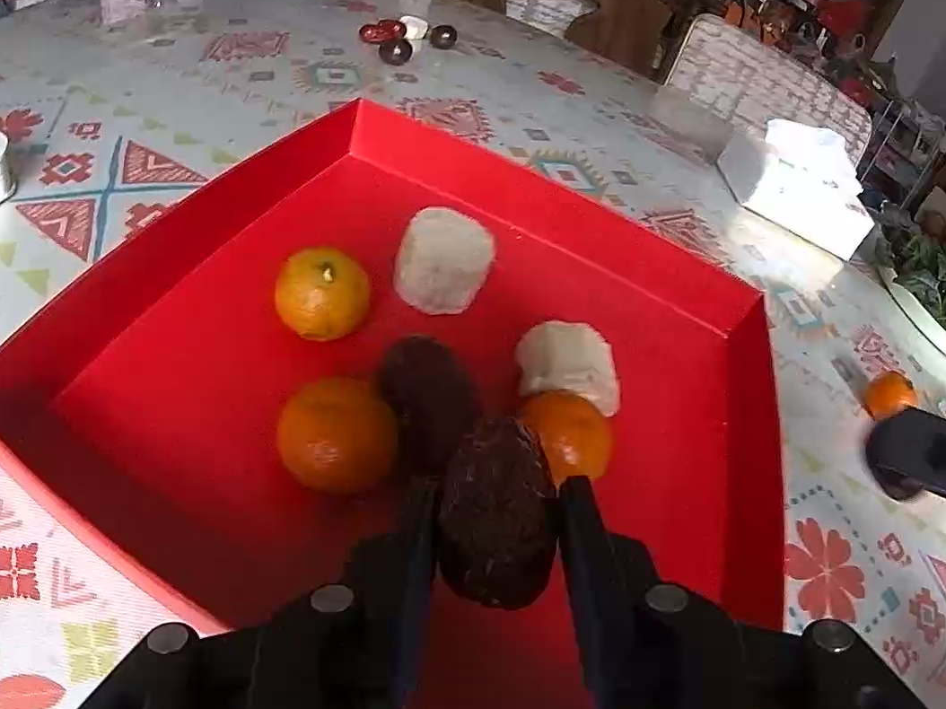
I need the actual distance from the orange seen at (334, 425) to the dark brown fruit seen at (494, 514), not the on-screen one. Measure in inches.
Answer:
About 2 inches apart.
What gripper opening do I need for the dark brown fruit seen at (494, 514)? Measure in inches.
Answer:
About 1 inch across.
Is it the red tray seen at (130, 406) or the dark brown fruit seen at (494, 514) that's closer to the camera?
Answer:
the dark brown fruit
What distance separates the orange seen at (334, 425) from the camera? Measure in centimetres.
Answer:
I'd say 14 centimetres.
